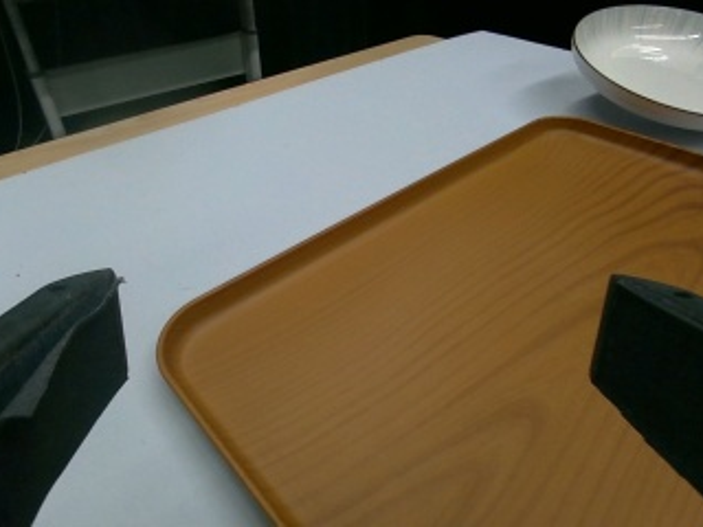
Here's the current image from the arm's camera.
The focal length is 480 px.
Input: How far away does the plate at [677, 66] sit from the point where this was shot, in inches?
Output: 18.4
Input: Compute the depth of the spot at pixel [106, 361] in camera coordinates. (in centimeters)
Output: 7.7
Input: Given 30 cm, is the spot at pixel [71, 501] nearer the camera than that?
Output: Yes.
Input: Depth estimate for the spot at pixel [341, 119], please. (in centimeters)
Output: 43.9
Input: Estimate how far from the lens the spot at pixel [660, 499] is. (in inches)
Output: 7.1
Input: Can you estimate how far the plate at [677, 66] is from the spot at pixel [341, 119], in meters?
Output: 0.316
